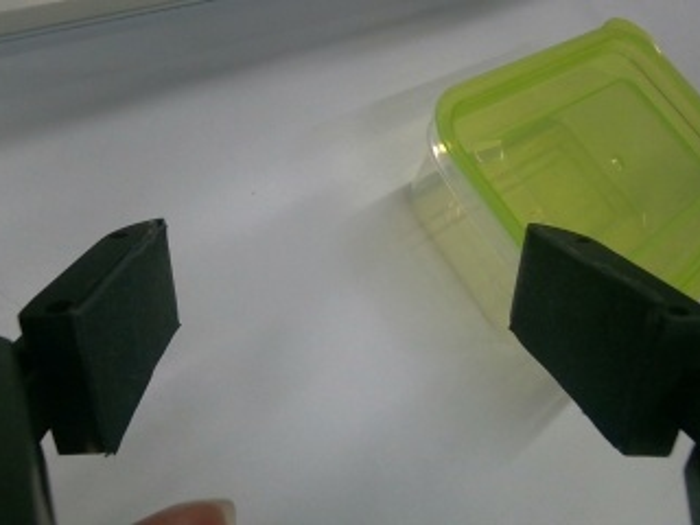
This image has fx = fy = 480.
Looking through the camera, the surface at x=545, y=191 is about 21.3 centimetres away.
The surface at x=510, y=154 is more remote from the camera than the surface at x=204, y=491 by 6.8 centimetres.
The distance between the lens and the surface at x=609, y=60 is 22.9 centimetres.
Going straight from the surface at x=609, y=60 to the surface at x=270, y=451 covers 22.6 centimetres.
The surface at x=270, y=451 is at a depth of 15.1 centimetres.
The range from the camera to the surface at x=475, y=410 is 18.5 centimetres.
